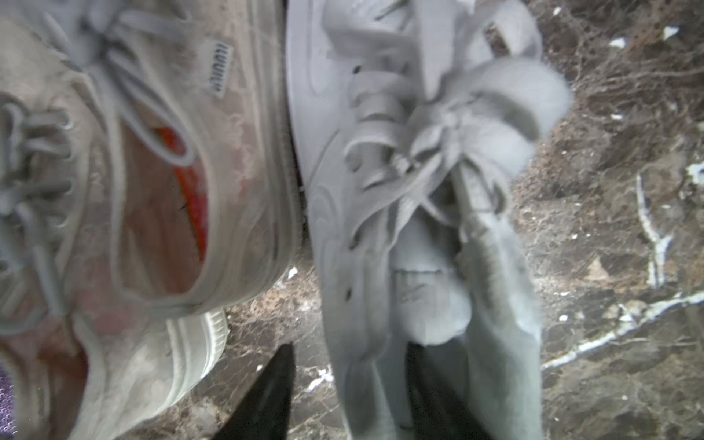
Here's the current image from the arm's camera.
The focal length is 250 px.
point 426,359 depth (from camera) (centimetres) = 7.9
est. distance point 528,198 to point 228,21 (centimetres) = 19.6
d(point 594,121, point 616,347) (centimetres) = 14.3
